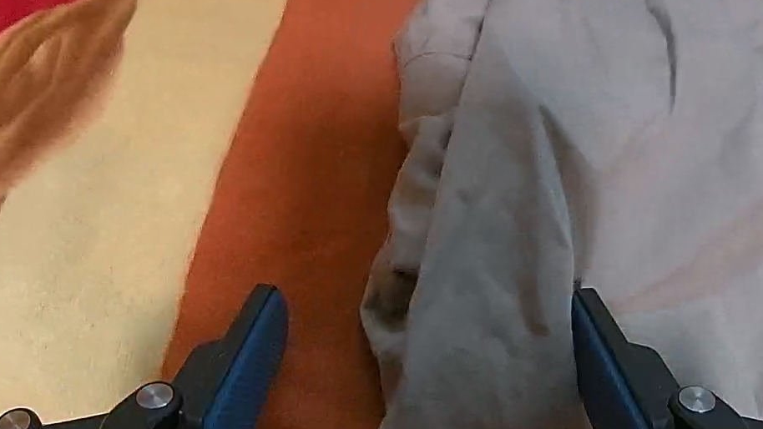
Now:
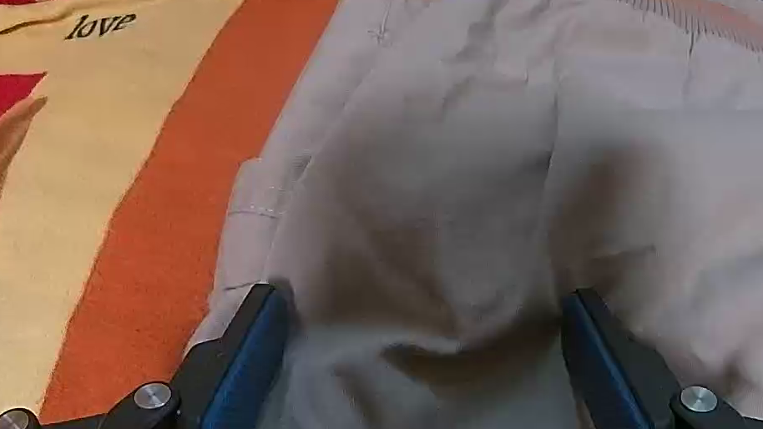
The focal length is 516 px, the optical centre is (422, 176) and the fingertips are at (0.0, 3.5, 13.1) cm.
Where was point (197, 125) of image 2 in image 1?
[309, 16]
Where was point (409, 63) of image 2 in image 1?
out of view
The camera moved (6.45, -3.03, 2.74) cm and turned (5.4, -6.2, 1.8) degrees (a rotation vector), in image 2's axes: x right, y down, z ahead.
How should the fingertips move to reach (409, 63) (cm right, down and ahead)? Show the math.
In image 1: out of view, so can't triangulate
Estimated depth ≈ 14.5 cm
Right of the camera = (x - centre x) * depth / focal length = (409 - 422) * 14.5 / 516 = -0.4 cm
Down from the camera = (y - centre y) * depth / focal length = (63 - 176) * 14.5 / 516 = -3.2 cm
Offset = (right, down, depth) - fingertips = (-0.4, -3.2, 14.5) - (0.0, 3.5, 13.1) = (-0.4, -6.7, 1.4) cm
Between the fingers? no
